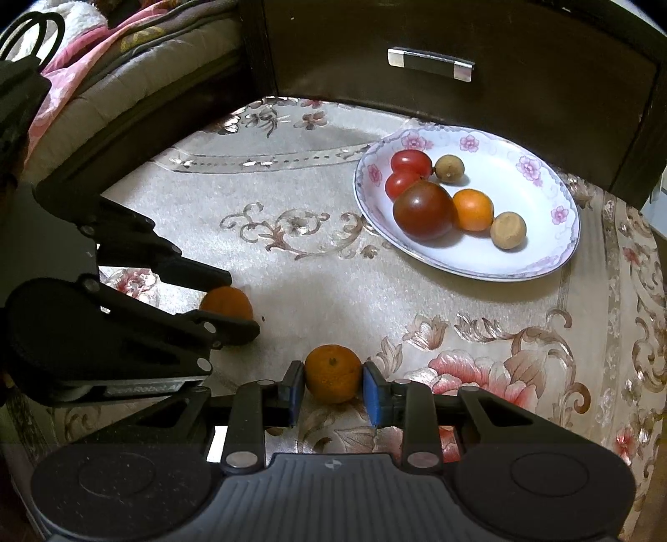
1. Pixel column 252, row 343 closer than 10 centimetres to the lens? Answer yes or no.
no
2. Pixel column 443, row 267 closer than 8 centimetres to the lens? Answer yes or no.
no
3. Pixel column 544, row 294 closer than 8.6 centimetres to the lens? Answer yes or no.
no
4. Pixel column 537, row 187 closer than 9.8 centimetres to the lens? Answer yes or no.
no
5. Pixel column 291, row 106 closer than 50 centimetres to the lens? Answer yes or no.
yes
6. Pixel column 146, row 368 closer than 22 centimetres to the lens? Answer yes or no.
yes
